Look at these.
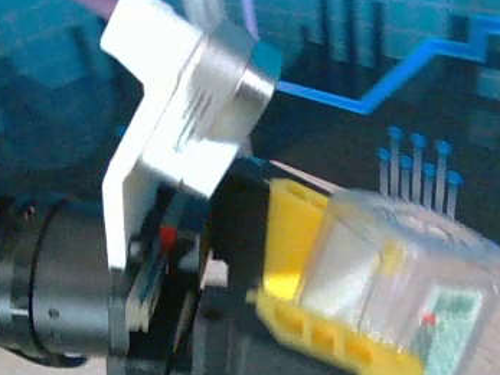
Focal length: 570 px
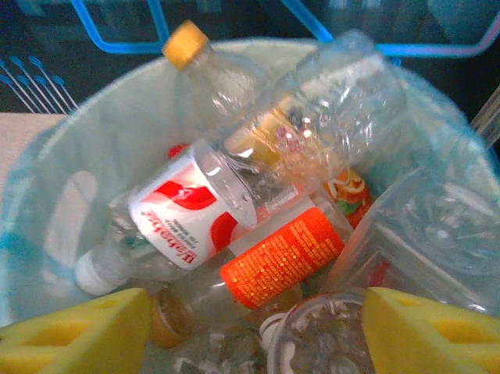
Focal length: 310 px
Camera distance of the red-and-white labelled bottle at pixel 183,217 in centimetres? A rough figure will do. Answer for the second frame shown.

Close to 16 centimetres.

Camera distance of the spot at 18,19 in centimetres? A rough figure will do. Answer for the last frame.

Somewhere near 47 centimetres.

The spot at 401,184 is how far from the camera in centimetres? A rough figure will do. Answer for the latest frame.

I'd say 15 centimetres.

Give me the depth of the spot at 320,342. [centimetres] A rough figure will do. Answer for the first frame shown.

Approximately 16 centimetres.

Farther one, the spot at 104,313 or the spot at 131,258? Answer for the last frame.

The spot at 131,258, it's more distant.

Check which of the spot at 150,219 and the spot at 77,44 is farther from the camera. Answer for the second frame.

Looks like the spot at 77,44.

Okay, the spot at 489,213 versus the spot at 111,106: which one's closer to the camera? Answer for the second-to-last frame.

The closer one is the spot at 489,213.

